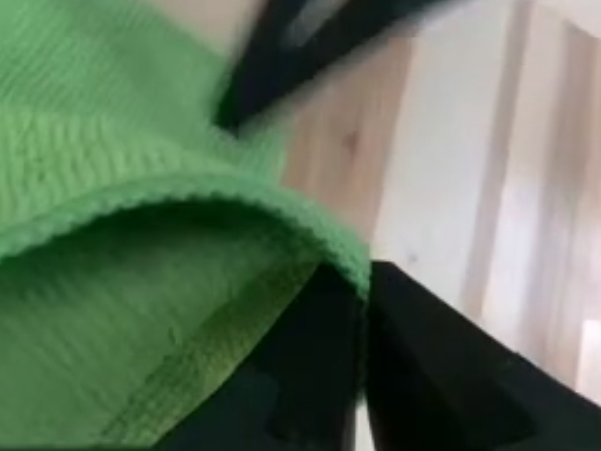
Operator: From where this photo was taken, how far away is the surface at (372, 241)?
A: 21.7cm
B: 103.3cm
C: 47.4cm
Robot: A
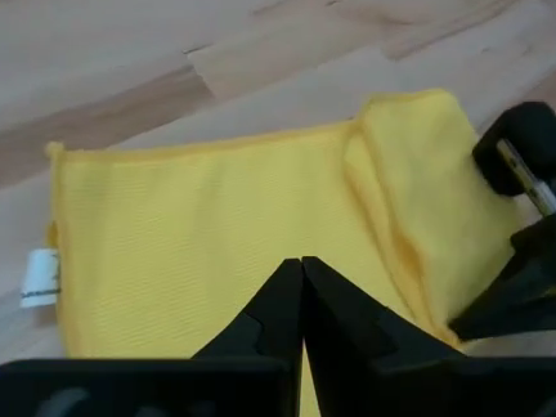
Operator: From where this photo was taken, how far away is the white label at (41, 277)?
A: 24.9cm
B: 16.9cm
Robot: B
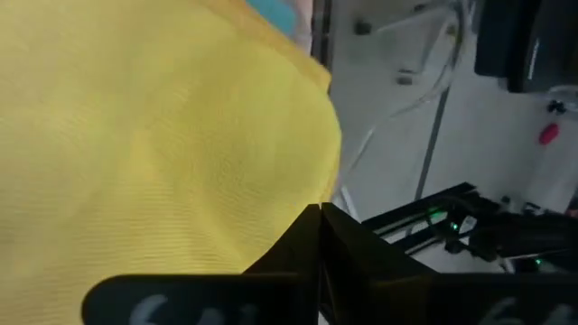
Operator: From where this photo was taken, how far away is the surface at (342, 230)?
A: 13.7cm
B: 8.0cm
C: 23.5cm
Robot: B
